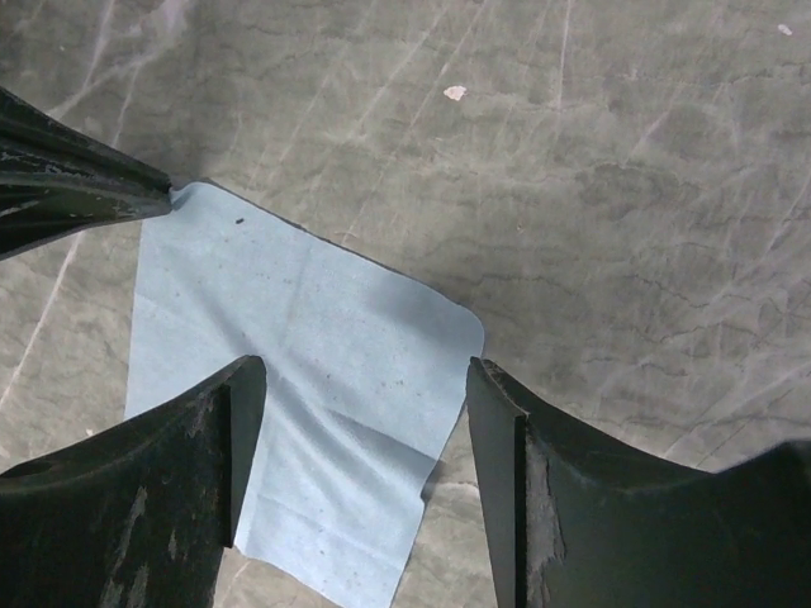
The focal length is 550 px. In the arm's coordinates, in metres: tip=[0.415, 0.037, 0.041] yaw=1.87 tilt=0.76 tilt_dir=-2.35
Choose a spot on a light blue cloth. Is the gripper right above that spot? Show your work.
Light blue cloth: at (366, 342)
Going straight down, the gripper lands at: (406, 342)
Error right in the picture ≈ -0.014 m
Error up in the picture ≈ -0.002 m
Picture right, in the arm's axes = (cos(yaw), sin(yaw)) = (cos(1.87), sin(1.87)) = (-0.295, 0.956)
Picture up, in the arm's axes = (-sin(yaw), cos(yaw)) = (-0.956, -0.295)
Move = error right · picture right + error up · picture up = -0.014 · (-0.295, 0.956) + (-0.002) · (-0.956, -0.295) = (0.006, -0.013) m
Goal = tip + move = (0.415, 0.037) + (0.006, -0.013) = (0.421, 0.024) m
Length of the move = √(0.006² + (-0.013)²) = 0.014 m
Lined up (within 0.02 m)? 0.014 < 0.02, so yes
